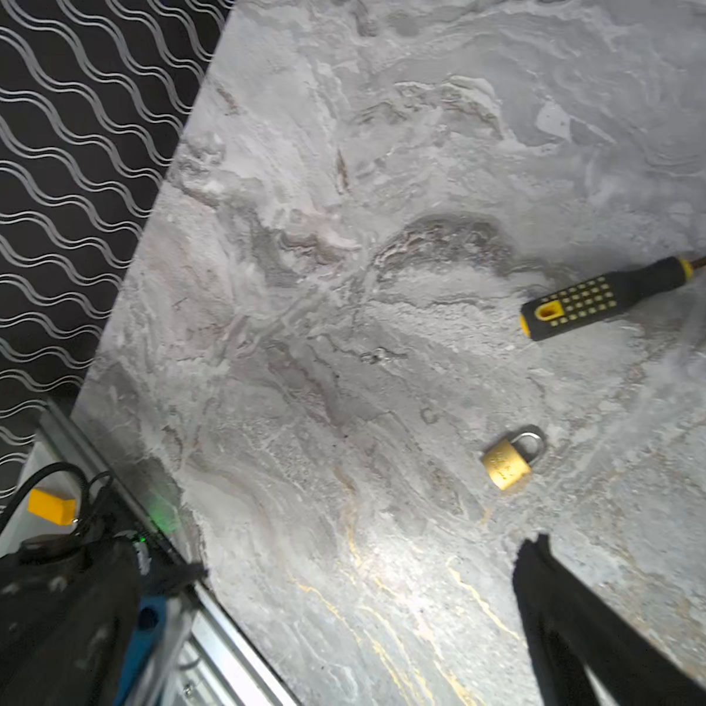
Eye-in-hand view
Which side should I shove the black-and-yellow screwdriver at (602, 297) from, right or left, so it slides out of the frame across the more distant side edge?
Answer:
right
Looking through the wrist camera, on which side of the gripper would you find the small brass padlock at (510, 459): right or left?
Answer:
right
